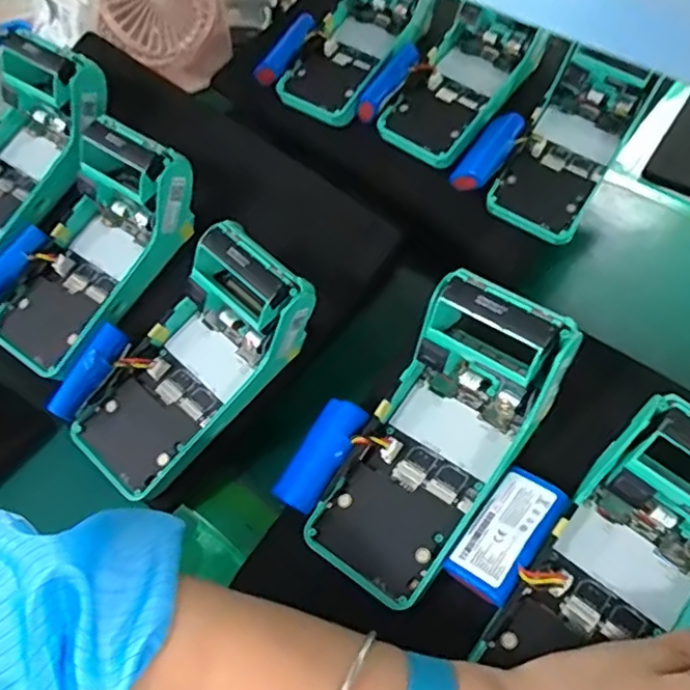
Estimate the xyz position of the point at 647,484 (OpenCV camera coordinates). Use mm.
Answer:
(143, 66, 290)

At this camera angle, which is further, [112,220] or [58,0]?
[58,0]

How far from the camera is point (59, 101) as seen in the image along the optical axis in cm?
44.6

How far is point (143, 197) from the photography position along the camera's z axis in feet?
1.36

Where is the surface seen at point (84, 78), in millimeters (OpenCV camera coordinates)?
(-180, -183, 450)

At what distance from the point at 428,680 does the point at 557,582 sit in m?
0.09

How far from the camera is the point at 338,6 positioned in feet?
1.93

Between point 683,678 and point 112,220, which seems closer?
point 683,678

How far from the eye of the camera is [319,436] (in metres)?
0.35

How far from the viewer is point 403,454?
35.2cm

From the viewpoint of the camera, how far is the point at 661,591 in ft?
1.00

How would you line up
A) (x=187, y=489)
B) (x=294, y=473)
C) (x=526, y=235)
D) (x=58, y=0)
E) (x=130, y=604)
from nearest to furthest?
1. (x=130, y=604)
2. (x=294, y=473)
3. (x=187, y=489)
4. (x=526, y=235)
5. (x=58, y=0)

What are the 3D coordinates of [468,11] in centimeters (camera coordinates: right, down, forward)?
(10.4, -27.9, 54.7)

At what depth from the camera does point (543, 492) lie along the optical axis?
12.54 inches

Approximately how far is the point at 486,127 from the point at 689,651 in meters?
0.42

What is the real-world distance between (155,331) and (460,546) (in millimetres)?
232

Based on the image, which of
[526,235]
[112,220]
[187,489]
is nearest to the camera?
[187,489]

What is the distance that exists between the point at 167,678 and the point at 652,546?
240mm

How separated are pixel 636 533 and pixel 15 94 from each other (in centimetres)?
49.7

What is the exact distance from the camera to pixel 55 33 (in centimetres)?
55.3

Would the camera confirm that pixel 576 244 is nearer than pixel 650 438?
No

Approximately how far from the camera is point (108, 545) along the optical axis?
0.25m

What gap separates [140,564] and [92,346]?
0.19 m
